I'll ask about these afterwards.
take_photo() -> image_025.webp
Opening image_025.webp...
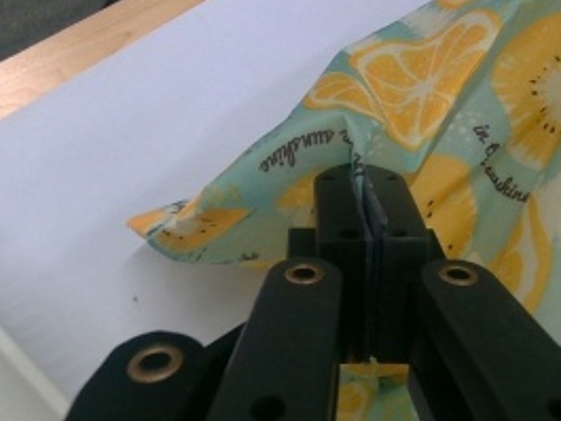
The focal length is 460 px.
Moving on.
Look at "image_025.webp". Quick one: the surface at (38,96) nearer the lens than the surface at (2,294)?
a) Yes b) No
b
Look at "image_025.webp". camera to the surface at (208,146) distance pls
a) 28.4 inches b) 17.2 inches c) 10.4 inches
c
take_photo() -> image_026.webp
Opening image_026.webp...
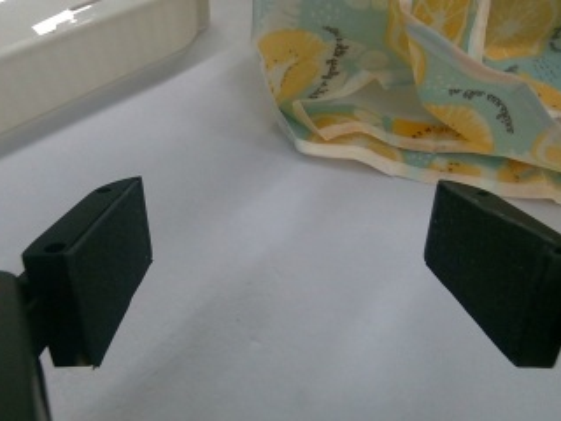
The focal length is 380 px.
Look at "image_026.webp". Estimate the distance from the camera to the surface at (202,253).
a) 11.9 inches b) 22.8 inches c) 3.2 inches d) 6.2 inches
d
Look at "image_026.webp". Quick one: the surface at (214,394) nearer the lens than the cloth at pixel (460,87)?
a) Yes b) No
a
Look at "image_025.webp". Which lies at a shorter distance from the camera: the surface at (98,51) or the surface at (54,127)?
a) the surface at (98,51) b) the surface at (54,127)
b
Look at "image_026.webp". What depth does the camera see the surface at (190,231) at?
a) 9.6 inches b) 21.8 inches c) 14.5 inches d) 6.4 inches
d
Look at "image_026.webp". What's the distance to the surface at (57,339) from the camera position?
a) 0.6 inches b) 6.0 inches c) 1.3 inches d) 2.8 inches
d
